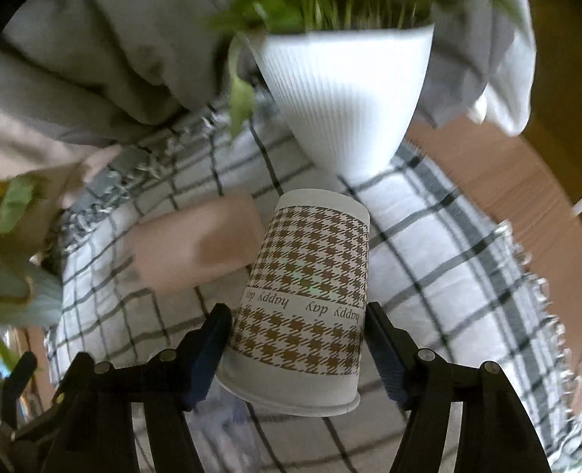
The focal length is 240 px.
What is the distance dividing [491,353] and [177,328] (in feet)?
0.978

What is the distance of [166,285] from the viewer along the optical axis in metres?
0.182

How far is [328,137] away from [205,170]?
0.169 metres

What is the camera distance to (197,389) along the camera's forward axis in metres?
0.065

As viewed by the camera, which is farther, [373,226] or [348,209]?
[373,226]

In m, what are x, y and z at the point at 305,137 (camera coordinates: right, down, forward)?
(0.012, -0.089, 0.205)

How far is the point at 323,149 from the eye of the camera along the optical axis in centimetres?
20.6

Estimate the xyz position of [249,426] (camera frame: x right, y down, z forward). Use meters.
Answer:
(-0.038, 0.166, 0.163)

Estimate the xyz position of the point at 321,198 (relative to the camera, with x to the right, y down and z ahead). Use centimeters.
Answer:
(1.5, -1.9, 11.9)

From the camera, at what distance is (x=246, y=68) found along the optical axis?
0.874 ft

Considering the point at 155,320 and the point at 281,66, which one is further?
the point at 155,320

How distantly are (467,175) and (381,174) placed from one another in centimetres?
10.5

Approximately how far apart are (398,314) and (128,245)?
32.0 centimetres

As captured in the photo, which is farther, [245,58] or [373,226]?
[245,58]

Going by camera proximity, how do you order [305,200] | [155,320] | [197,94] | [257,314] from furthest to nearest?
[197,94]
[155,320]
[305,200]
[257,314]

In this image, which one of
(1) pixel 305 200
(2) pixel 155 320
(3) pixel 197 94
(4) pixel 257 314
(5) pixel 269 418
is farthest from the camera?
(3) pixel 197 94

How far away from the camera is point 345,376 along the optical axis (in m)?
0.085

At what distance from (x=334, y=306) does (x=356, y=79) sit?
12.6cm

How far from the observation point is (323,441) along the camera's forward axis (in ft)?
0.483

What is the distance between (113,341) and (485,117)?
584 mm

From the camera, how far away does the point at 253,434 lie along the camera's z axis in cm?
16.0

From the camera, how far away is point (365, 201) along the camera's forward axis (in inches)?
8.68

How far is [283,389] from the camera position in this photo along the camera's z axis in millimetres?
79
